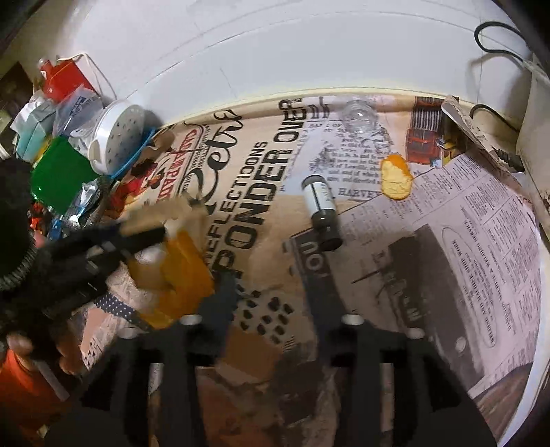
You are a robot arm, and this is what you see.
Prompt: Where along the depth axis is the small white-labelled bottle at (321, 214), counting from the camera?
A: 7.7 inches B: 4.5 inches
Response: A

Prompt: What's the small white-labelled bottle at (321, 214)'s width?
A: 1.0 inches B: 0.4 inches C: 0.2 inches D: 0.6 inches
Response: A

Prompt: How far away from the viewer does the white perforated tub at (112, 137) sit?
A: 8.0 inches B: 19.4 inches C: 12.5 inches
Response: C

